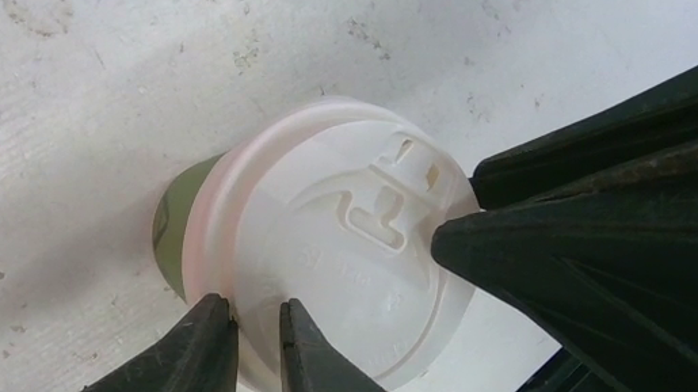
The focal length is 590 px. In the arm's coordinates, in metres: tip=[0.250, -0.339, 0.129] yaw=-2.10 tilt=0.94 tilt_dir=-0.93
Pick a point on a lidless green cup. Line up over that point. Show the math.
Lidless green cup: pixel (175, 204)
Spot straight below the gripper: (254, 308)
Error right in the picture ≈ 0.015 m (measured in the arm's xy plane; from this camera angle, the point appears left of the landing spot)
Error up in the picture ≈ 0.028 m
Picture right, in the arm's axes = (cos(yaw), sin(yaw)) = (cos(-2.10), sin(-2.10)) = (-0.505, -0.863)
Picture up, in the arm's axes = (-sin(yaw), cos(yaw)) = (0.863, -0.505)
Move = error right · picture right + error up · picture up = 0.015 · (-0.505, -0.863) + 0.028 · (0.863, -0.505) = (0.017, -0.027) m
Target = tip + move = (0.250, -0.339) + (0.017, -0.027) = (0.267, -0.366) m
Distance to move = √(0.017² + (-0.027)²) = 0.032 m
Lined up already (within 0.02 m)? 0.032 ≥ 0.02, so no
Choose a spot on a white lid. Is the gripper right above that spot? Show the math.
White lid: pixel (351, 200)
Spot straight below the gripper: (254, 308)
Error right in the picture ≈ 0.027 m
Error up in the picture ≈ 0.029 m
Picture right, in the arm's axes = (cos(yaw), sin(yaw)) = (cos(-2.10), sin(-2.10)) = (-0.505, -0.863)
Picture up, in the arm's axes = (-sin(yaw), cos(yaw)) = (0.863, -0.505)
Move = error right · picture right + error up · picture up = 0.027 · (-0.505, -0.863) + 0.029 · (0.863, -0.505) = (0.011, -0.038) m
Target = tip + move = (0.250, -0.339) + (0.011, -0.038) = (0.261, -0.377) m
Distance to move = √(0.011² + (-0.038)²) = 0.040 m
Lined up (within 0.02 m)? 0.040 ≥ 0.02, so no
